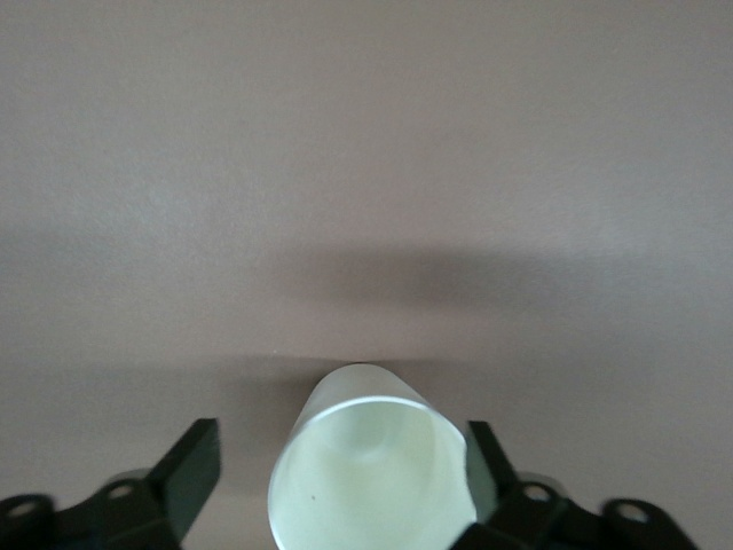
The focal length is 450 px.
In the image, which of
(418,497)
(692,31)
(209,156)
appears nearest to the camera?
(418,497)

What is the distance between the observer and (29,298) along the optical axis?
0.218 m

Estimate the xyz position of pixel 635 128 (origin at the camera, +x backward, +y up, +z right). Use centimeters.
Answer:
(-24.3, 8.3, 14.6)

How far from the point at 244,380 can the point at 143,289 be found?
2.72 inches

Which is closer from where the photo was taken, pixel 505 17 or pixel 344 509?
pixel 344 509

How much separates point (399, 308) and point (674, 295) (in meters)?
0.160

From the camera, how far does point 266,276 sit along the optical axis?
0.750 ft

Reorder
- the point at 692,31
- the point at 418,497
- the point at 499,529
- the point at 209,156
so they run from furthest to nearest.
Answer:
the point at 692,31 > the point at 209,156 > the point at 418,497 > the point at 499,529

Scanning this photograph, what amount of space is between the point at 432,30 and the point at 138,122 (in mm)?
155

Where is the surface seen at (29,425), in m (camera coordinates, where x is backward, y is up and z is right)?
(-0.223, -0.074, -0.173)

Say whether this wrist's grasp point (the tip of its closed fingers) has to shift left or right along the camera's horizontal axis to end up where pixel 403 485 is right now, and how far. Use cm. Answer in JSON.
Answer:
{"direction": "right", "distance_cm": 2.6}

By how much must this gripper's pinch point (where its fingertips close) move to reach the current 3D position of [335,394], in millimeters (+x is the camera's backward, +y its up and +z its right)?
(-7, 18, -3)

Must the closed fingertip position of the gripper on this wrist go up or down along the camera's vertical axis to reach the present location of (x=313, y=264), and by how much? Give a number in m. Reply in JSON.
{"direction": "up", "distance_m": 0.070}

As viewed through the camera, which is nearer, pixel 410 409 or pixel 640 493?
pixel 410 409

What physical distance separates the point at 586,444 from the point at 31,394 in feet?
0.985

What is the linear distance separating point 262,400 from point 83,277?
109 mm

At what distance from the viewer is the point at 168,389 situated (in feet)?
0.749

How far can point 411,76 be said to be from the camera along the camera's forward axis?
228 millimetres

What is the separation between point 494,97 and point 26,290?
25.7 centimetres

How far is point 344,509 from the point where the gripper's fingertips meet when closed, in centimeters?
5.5

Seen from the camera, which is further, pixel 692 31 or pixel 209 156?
pixel 692 31

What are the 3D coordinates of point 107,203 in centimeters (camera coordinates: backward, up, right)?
(-21.8, 3.8, -13.0)

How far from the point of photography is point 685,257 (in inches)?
9.92

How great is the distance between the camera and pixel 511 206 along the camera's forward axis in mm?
239

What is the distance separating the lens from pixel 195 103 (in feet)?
0.716

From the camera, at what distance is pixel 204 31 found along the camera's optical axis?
216mm

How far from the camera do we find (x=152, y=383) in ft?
0.746
